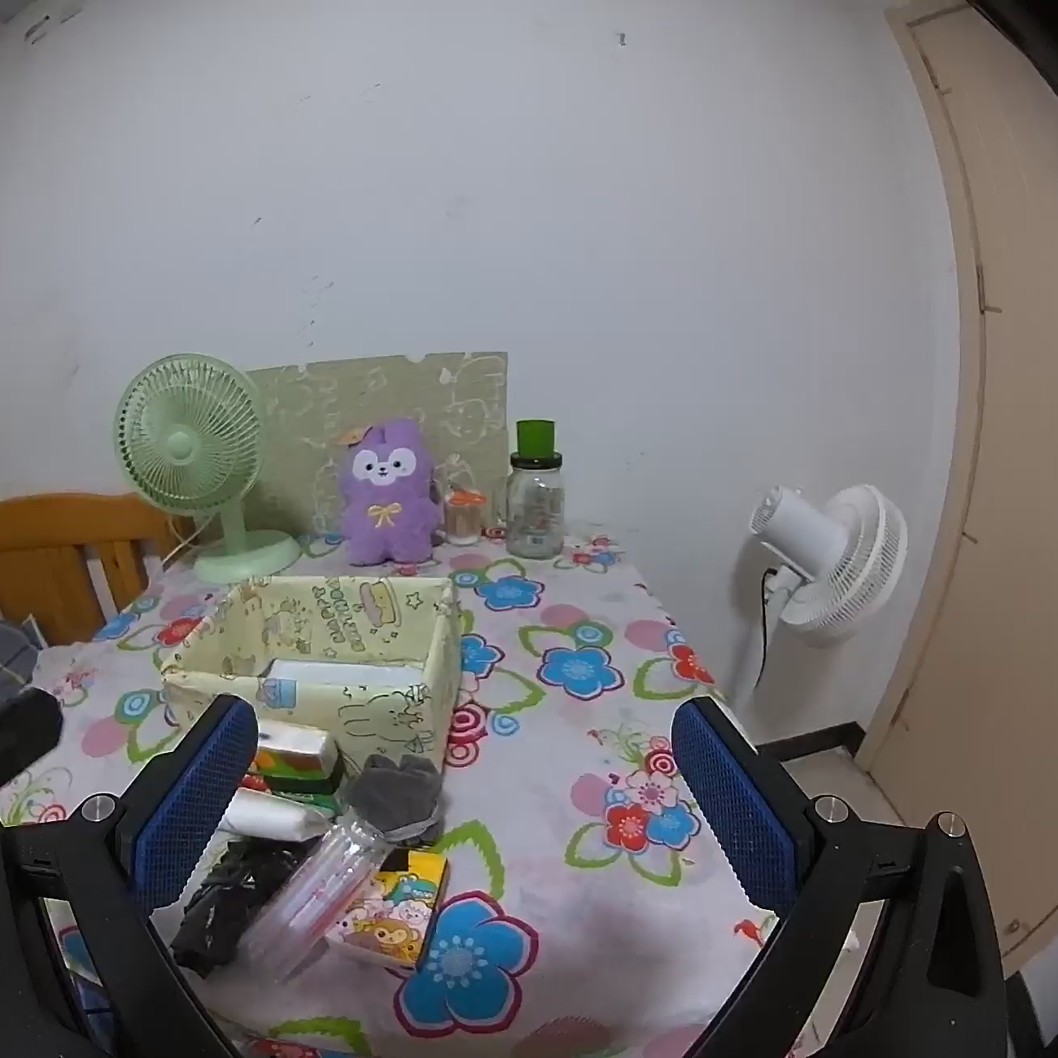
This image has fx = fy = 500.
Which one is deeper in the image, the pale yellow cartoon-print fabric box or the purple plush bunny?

The purple plush bunny is the farther one.

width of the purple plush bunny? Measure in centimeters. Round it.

Close to 13 cm.

